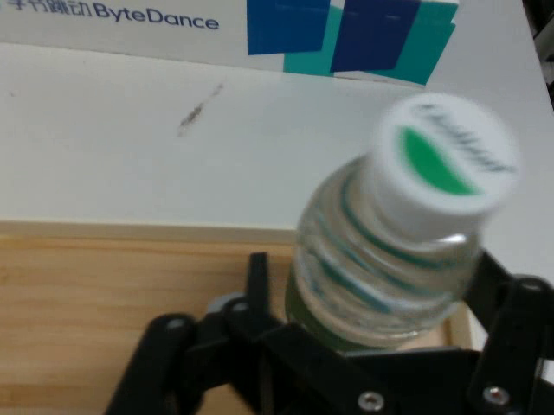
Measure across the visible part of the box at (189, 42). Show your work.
Real span ≈ 28.2 cm
Edges: (7, 42), (447, 42)
Apparent span = 447 - 7 = 440 px
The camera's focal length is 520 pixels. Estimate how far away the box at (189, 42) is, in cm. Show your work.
Depth = focal length * real span / apparent span = 520 * 28.2 / 440 = 33.3 cm
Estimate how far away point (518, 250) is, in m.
0.31
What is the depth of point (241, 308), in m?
0.14
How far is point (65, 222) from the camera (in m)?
0.29
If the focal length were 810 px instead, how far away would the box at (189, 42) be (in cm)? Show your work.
Depth = focal length * real span / apparent span = 810 * 28.2 / 440 = 51.9 cm
